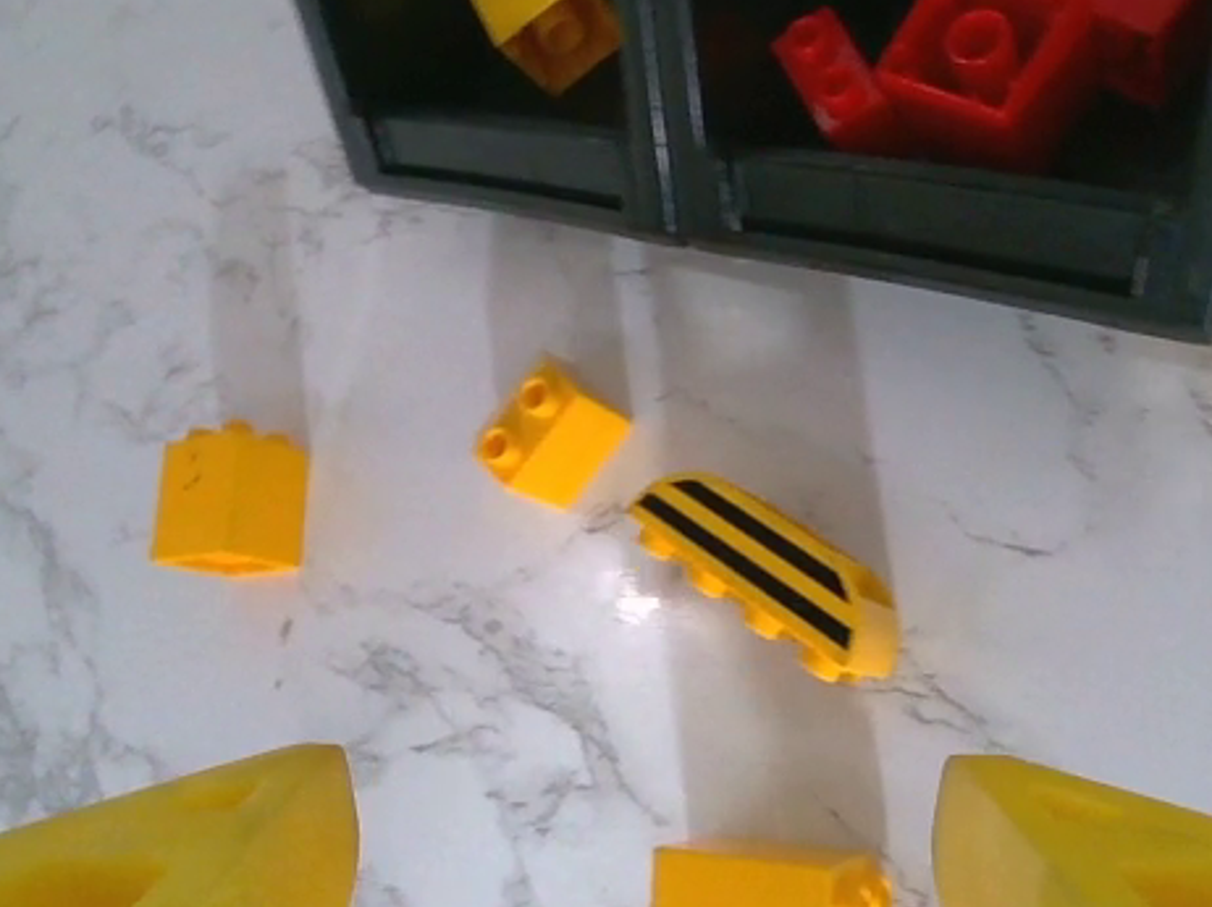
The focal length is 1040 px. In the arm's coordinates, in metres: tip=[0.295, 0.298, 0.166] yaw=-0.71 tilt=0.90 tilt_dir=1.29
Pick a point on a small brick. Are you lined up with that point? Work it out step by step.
Small brick: at (546, 425)
Going straight down, the gripper lands at: (981, 802)
Gap right in the picture ≈ -0.091 m
Gap up in the picture ≈ 0.089 m
Picture right, in the arm's axes = (cos(yaw), sin(yaw)) = (cos(-0.71), sin(-0.71)) = (0.758, -0.652)
Picture up, in the arm's axes = (-sin(yaw), cos(yaw)) = (0.652, 0.758)
Move = gap right · picture right + gap up · picture up = -0.091 · (0.758, -0.652) + 0.089 · (0.652, 0.758) = (-0.011, 0.127) m
Goal = tip + move = (0.295, 0.298) + (-0.011, 0.127) = (0.284, 0.425) m
Distance to move = √((-0.011)² + 0.127²) = 0.127 m
Lined up (within 0.02 m)? 0.127 ≥ 0.02, so no
